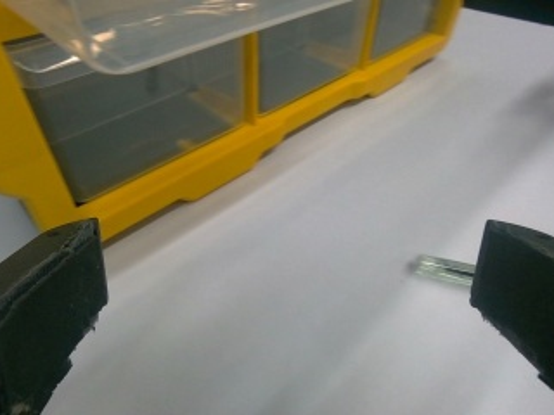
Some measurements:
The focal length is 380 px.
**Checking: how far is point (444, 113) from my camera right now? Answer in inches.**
About 12.4in.

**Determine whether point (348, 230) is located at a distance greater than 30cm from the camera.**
No.

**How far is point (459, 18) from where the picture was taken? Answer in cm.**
Maybe 47.5cm.

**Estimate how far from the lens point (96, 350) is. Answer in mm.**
159mm.

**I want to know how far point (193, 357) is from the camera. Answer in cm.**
I'd estimate 16.0cm.

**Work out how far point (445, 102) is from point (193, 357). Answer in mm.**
Around 288mm, point to point.

